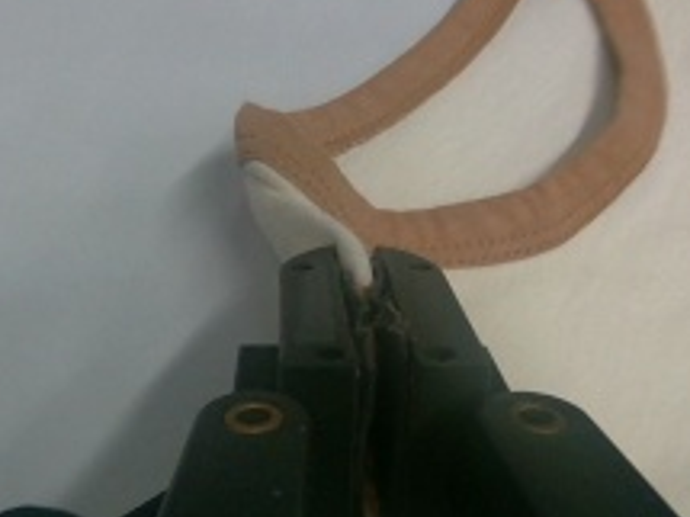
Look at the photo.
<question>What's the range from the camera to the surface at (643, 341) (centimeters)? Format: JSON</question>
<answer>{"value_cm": 13.0}</answer>
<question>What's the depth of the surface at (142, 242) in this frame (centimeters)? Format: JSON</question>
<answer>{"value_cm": 12.6}</answer>
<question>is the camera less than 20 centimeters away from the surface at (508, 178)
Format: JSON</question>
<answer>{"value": true}</answer>
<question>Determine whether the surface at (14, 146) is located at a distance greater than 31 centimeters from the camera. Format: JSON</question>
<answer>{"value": false}</answer>
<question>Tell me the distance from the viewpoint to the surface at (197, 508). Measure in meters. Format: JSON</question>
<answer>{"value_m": 0.058}</answer>
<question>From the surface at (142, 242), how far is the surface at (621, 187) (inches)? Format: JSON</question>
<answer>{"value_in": 3.8}</answer>
